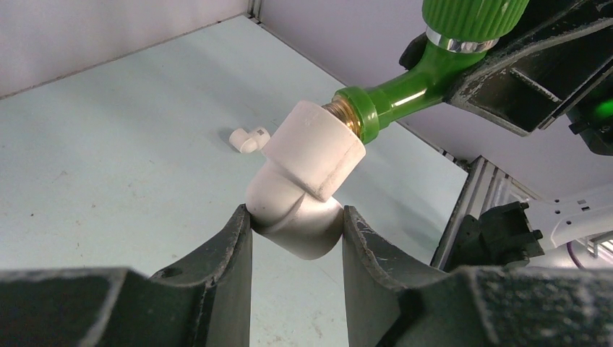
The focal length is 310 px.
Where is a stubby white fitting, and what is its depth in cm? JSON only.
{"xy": [314, 151], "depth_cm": 12.2}
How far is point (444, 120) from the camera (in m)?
0.778
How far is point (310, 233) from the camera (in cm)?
13.0
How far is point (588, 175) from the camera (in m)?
0.664
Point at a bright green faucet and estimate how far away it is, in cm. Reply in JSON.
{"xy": [467, 23], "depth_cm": 11.4}
